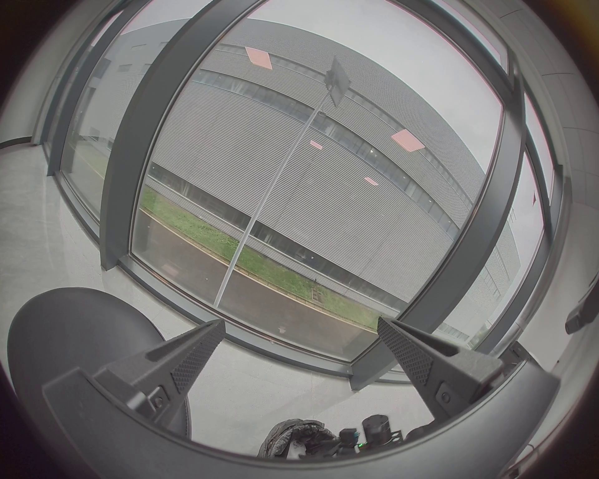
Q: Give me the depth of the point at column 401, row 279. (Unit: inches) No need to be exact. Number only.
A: 26
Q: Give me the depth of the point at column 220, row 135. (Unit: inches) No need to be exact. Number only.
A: 19
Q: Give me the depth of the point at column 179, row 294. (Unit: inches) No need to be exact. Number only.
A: 26
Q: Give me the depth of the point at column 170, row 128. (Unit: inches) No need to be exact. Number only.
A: 18
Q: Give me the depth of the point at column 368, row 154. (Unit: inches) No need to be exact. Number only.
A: 20
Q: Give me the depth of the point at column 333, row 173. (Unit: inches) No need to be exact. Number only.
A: 21
